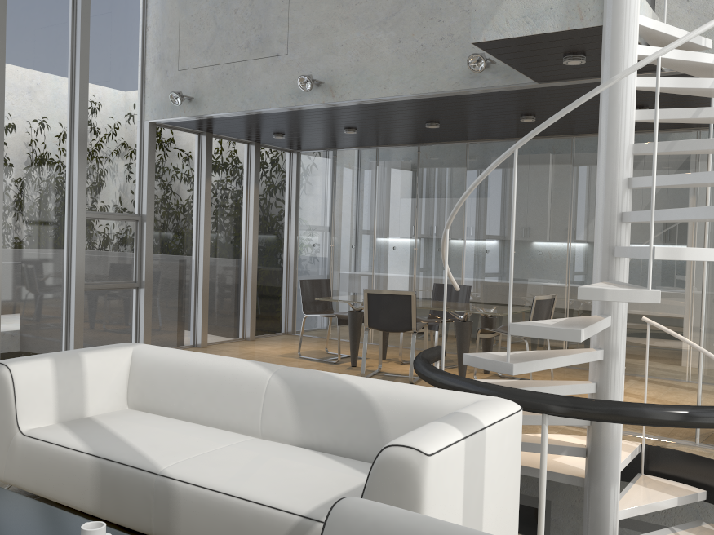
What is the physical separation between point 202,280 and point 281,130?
2.10 meters

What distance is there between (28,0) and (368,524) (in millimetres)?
7010

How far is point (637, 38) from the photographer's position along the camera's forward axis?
4172mm

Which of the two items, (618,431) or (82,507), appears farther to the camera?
(618,431)

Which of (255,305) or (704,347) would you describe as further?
(255,305)

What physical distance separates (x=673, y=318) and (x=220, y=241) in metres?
5.52

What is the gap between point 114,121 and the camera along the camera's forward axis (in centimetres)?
798

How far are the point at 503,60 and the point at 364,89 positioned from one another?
5.98 feet

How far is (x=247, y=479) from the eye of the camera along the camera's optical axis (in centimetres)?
299

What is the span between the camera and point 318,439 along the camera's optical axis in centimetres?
347

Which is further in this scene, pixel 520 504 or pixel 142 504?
pixel 520 504

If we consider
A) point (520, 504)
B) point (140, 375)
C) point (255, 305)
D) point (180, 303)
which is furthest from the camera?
point (255, 305)

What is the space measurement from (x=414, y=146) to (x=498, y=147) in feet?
3.83

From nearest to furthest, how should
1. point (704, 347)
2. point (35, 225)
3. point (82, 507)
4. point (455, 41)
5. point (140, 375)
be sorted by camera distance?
point (82, 507)
point (140, 375)
point (704, 347)
point (455, 41)
point (35, 225)

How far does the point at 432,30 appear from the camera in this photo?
6253mm

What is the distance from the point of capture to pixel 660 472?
5132 mm

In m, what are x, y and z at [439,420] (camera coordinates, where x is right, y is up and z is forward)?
(0.31, -0.58, 2.76)

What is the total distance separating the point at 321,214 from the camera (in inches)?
406

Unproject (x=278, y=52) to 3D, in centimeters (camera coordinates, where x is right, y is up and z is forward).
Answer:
(-78, 214, 719)

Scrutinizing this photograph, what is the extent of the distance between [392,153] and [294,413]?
259 inches

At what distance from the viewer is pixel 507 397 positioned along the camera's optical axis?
11.3ft

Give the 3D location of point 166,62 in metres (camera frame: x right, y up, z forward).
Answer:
(-2.13, 2.29, 8.07)

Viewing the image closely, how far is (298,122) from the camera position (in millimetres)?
8041
